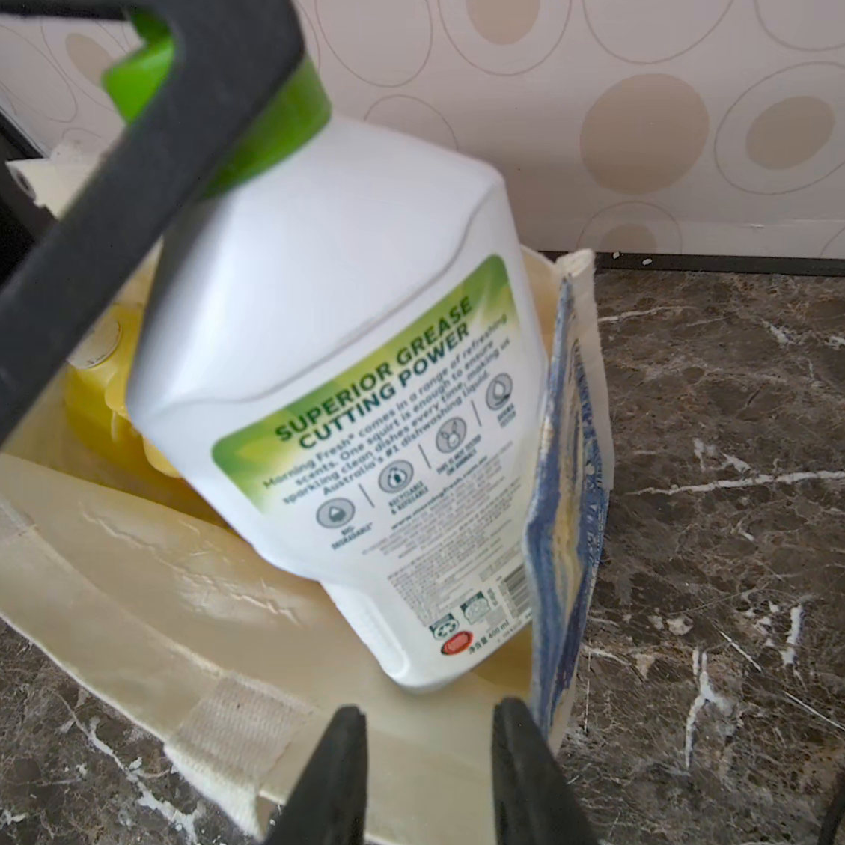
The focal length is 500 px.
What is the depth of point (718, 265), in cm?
49.3
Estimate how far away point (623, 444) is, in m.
0.430
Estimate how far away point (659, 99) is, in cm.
41.2
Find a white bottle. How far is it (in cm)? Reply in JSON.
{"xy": [337, 378], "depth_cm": 8.3}
